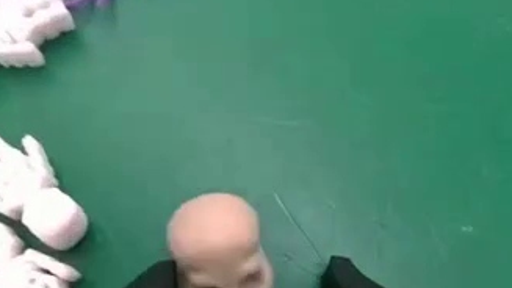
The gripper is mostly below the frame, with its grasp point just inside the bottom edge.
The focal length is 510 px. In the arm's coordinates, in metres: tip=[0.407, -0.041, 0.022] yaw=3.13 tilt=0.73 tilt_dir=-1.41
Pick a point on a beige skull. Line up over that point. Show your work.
Beige skull: at (221, 273)
Where the gripper would land: (249, 282)
Offset right in the image ≈ -0.004 m
Offset up in the image ≈ 0.000 m
Image right, in the arm's axes = (cos(yaw), sin(yaw)) = (cos(3.13), sin(3.13)) = (-1.000, 0.012)
Image up, in the arm's axes = (-sin(yaw), cos(yaw)) = (-0.012, -1.000)
Move = offset right × image right + offset up × image up = -0.004 × (-1.000, 0.012) + 0.000 × (-0.012, -1.000) = (0.004, 0.000) m
Goal = tip + move = (0.407, -0.041) + (0.004, 0.000) = (0.411, -0.041) m
Length of the move = √(0.004² + 0.000²) = 0.004 m
Lined up before the move (within 0.02 m)? 0.004 < 0.02, so yes
